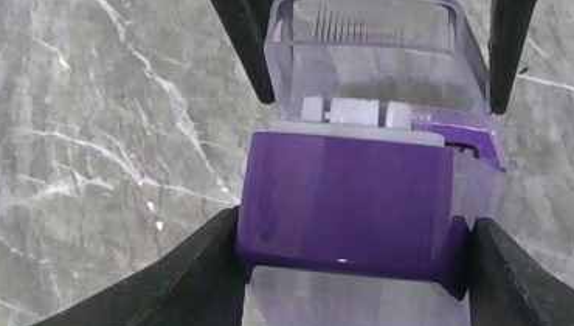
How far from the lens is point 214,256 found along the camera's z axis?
4.72 inches

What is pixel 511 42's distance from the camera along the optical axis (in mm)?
136

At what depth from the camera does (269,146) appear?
0.12m

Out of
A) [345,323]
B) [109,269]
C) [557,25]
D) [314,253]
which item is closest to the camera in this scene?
[314,253]

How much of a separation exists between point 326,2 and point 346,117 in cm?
2.8

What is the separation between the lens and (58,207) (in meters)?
0.35

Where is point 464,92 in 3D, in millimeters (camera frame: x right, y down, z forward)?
(36, -14, 132)

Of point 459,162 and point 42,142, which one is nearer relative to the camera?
point 459,162

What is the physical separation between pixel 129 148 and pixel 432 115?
0.24 meters

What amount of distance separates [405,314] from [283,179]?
0.129ft

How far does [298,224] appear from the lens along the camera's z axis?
12.0cm

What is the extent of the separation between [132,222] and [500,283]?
0.26 meters

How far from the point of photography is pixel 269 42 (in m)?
0.14

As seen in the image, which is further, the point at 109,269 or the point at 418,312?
the point at 109,269

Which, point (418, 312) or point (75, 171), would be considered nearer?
point (418, 312)

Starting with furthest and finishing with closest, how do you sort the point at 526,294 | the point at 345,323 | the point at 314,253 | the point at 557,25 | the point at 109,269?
the point at 109,269
the point at 557,25
the point at 345,323
the point at 314,253
the point at 526,294

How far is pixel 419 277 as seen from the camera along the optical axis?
115 mm

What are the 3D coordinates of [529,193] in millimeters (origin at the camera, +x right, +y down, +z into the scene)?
(114, 14, 300)

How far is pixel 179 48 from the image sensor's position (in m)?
0.35

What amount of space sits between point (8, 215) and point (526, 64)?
0.27m

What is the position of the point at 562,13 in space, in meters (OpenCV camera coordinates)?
(0.135, -0.074, 0.312)

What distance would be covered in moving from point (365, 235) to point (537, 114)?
220mm

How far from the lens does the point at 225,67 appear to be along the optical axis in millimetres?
345
